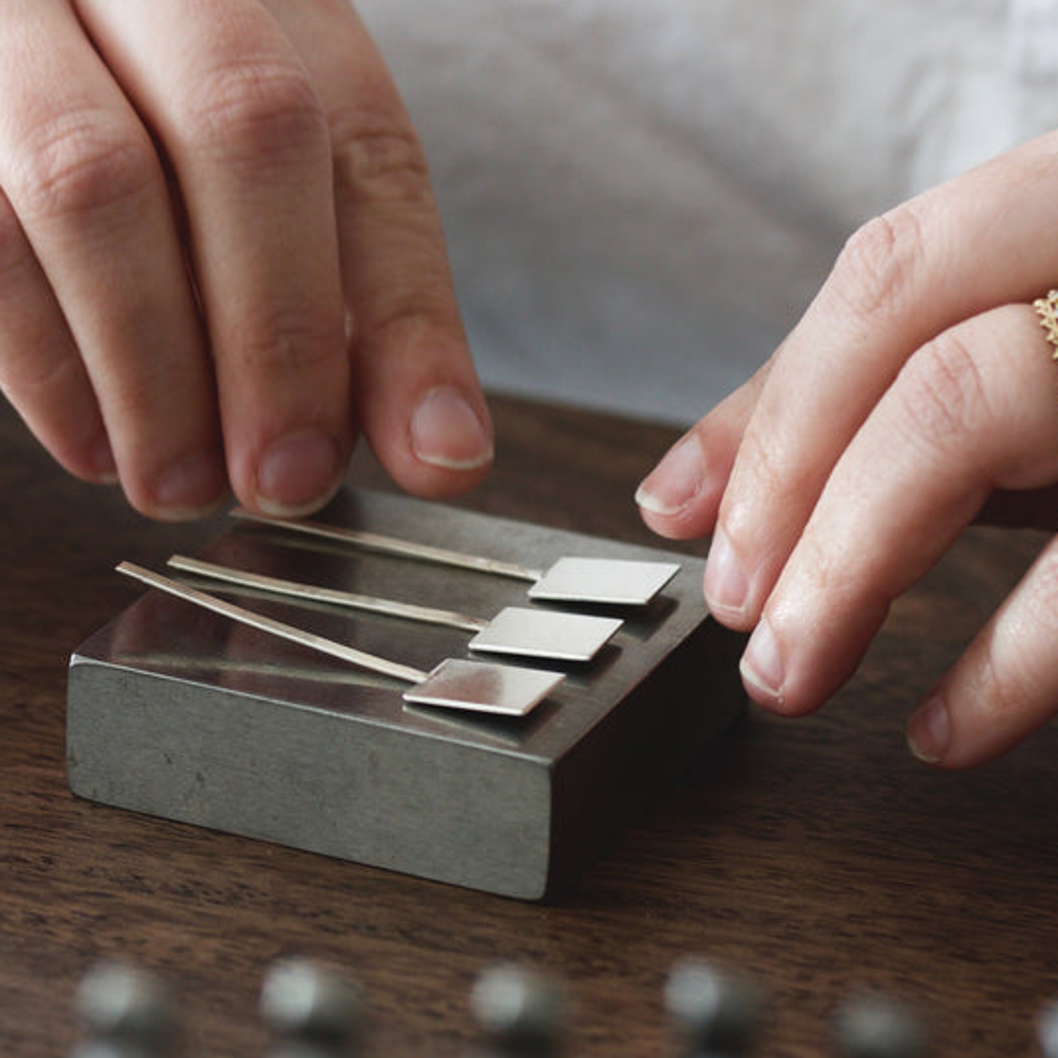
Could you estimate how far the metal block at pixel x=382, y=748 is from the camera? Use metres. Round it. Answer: 0.33 metres
